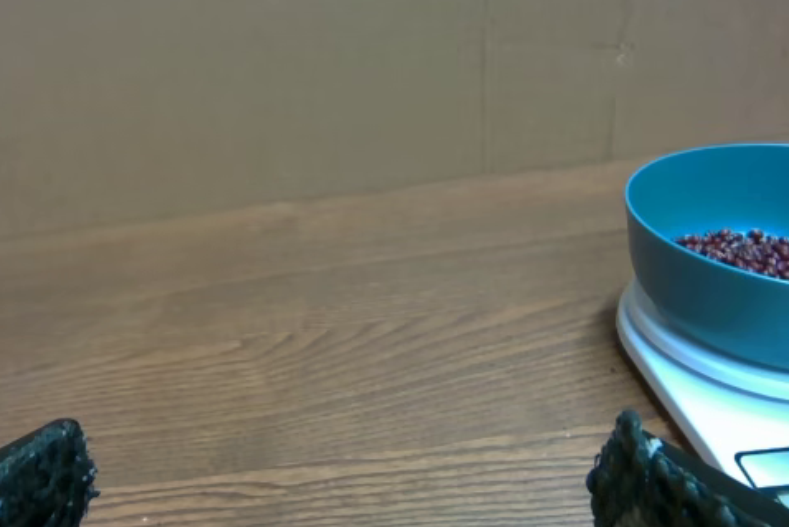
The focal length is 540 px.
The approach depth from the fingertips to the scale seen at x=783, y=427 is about 5 inches.
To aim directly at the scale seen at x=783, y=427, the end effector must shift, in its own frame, down.
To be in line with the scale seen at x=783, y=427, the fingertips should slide 8 inches to the right.
